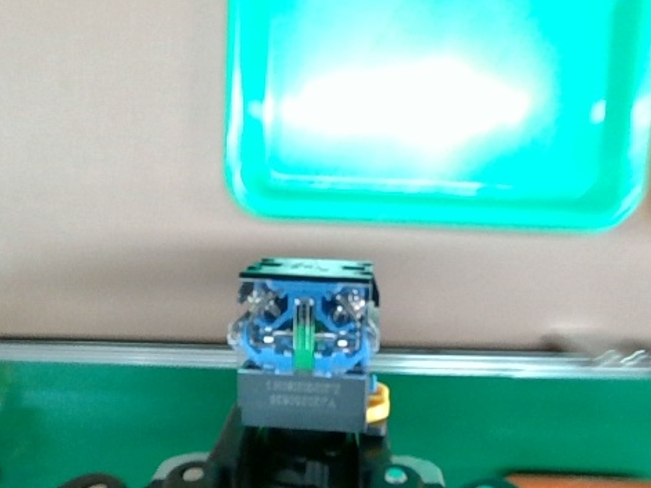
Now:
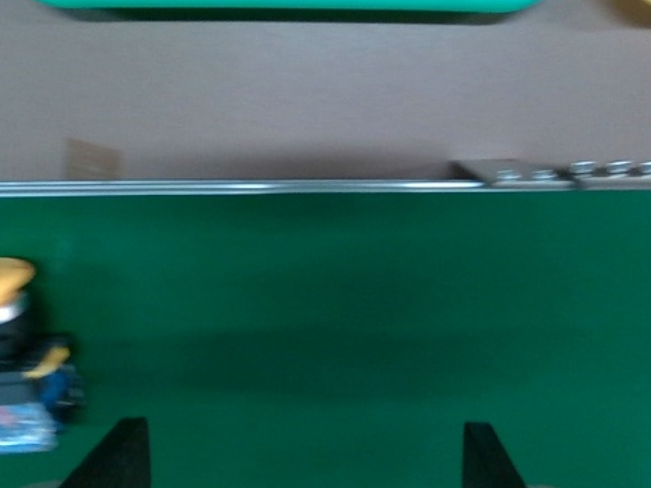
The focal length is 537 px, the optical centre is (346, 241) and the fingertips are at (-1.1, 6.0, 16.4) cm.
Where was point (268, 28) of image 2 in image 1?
[412, 236]
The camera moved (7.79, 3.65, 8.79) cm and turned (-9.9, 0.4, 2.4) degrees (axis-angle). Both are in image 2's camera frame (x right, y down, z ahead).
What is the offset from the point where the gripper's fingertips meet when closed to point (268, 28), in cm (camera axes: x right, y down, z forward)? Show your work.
Same point in image 1: (412, 236)
Lens distortion: small
Corrected for the turn = (412, 236) rotated by (9.9, -0.4, -2.4) degrees = (407, 139)
Disparity in x = 407 - 268 = 139 px
Pixels from centre = 407 - 346 = 61 px
Depth = (focal length * move right - pixels from centre * move ahead) / disparity = (537 * 7.79 - 61 * 8.79) / 139 = (4183.23 - 536.19) / 139 = 3647.04 / 139 = 26.2 cm
Right of the camera = (x - centre x) * depth / focal length = (268 - 346) * 26.2 / 537 = -3.8 cm
Down from the camera = (y - centre y) * depth / focal length = (28 - 241) * 26.2 / 537 = -10.4 cm
From the fingertips = (right, down, depth) - fingertips = (-3.8, -10.4, 26.2) - (-1.1, 6.0, 16.4) = (-2.7, -16.4, 9.8) cm
Between the fingers? no
